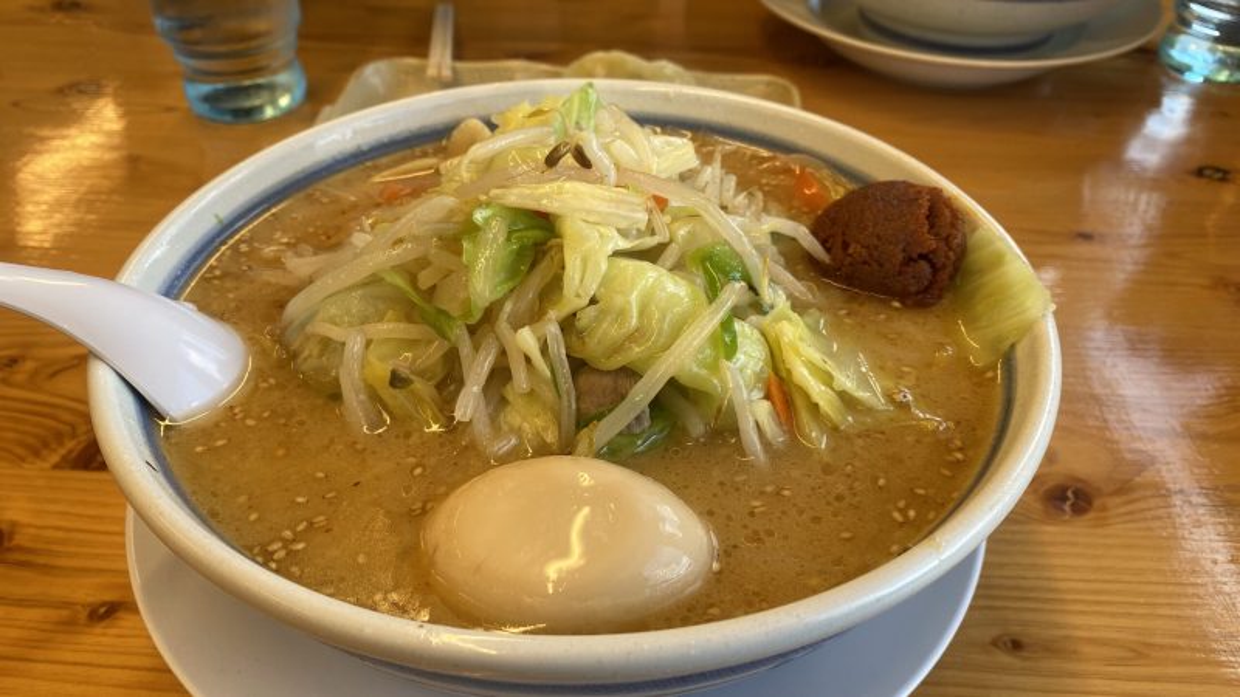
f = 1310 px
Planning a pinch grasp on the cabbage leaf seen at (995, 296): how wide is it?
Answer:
2.3 cm
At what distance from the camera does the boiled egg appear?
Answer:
24.3 cm
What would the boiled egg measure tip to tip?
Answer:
5.4 cm
